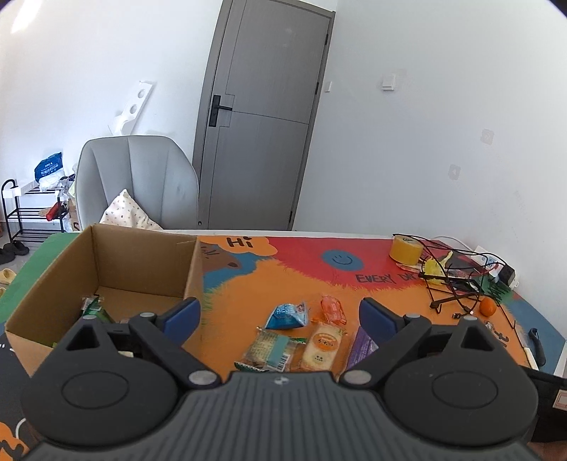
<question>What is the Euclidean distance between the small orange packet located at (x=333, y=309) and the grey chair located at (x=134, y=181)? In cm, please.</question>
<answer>Approximately 77.3 cm</answer>
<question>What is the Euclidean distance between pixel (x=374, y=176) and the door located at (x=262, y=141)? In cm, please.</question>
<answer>Approximately 90.5 cm</answer>
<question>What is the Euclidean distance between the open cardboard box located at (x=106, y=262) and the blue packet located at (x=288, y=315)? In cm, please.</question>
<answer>Approximately 24.1 cm</answer>
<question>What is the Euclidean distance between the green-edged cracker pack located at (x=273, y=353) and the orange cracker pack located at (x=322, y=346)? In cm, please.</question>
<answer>Approximately 5.7 cm</answer>
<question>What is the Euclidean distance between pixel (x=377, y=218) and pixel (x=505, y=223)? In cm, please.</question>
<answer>Approximately 65.6 cm</answer>
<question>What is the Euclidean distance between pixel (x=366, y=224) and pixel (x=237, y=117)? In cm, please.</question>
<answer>Approximately 111.4 cm</answer>
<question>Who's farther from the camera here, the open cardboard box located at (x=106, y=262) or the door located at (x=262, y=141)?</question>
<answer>The door</answer>
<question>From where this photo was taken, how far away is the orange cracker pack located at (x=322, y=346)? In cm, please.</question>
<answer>Approximately 27.3 cm</answer>
